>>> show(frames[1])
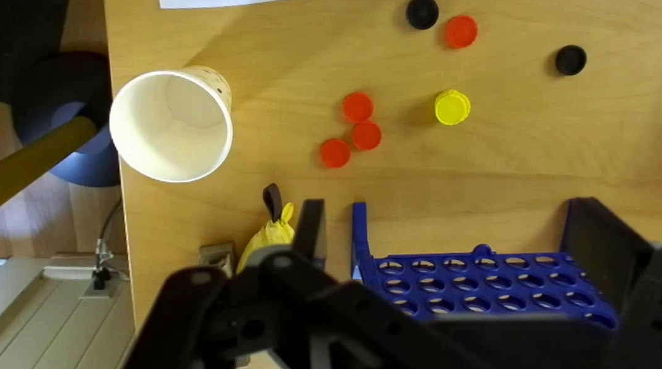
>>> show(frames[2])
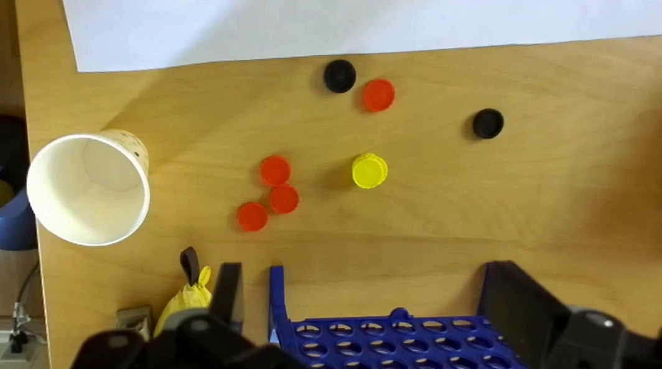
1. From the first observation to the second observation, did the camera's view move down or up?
up
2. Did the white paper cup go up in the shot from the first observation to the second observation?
no
